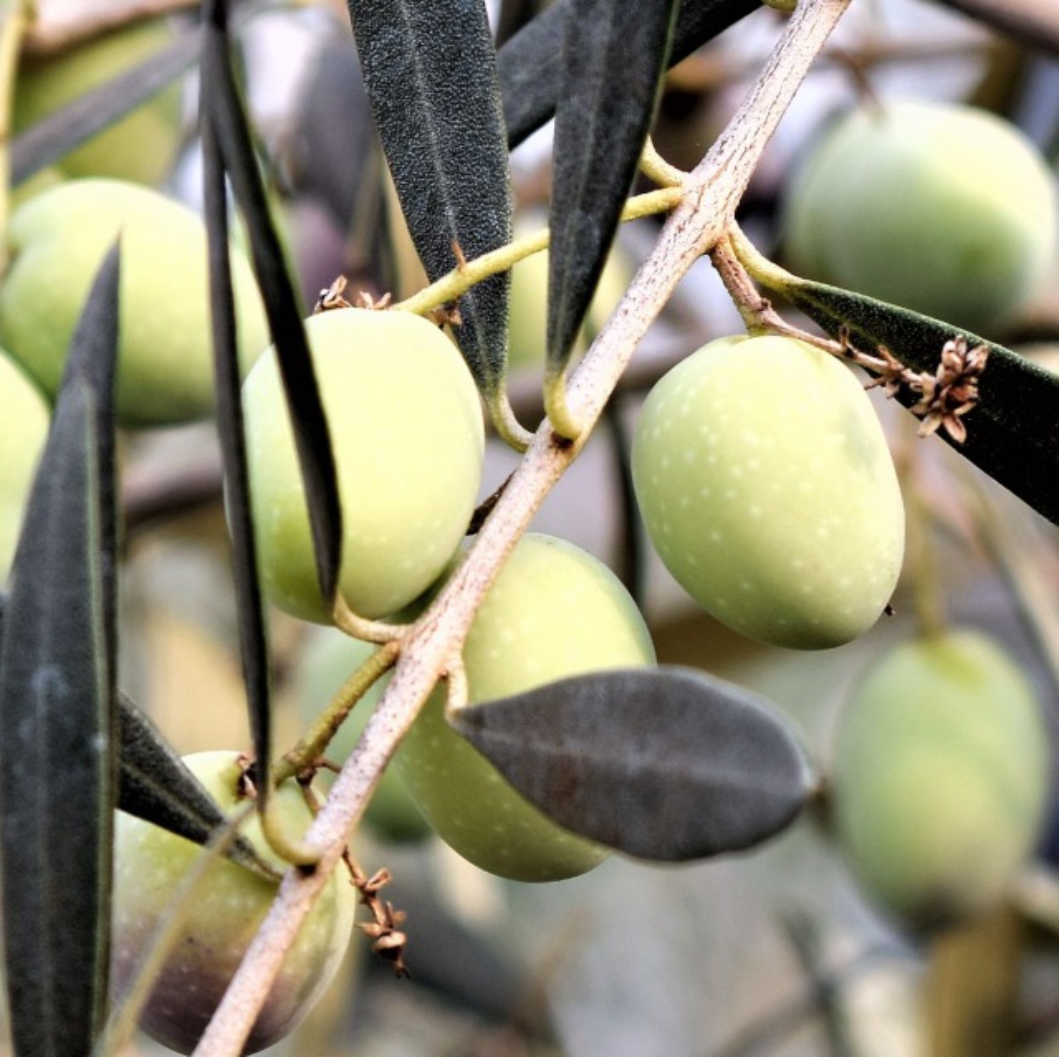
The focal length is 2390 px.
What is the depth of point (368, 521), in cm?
16.2
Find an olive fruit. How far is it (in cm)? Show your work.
Location: (510, 660)
Edges: (470, 859), (573, 548)
Size in the image = sqrt((573 - 470)^2 + (859 - 548)^2) = 328 px
Real size: about 2.3 cm
Depth = focal length * real size / size in the image = 2390 * 2.3 / 328 = 16.8 cm
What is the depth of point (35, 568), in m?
0.153
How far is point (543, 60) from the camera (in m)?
0.215
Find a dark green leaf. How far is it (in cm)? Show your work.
Location: (649, 760)
Edges: (454, 726), (808, 786)
Size in the image = sqrt((808 - 454)^2 + (786 - 726)^2) = 359 px
Real size: about 2.2 cm
Depth = focal length * real size / size in the image = 2390 * 2.2 / 359 = 14.6 cm
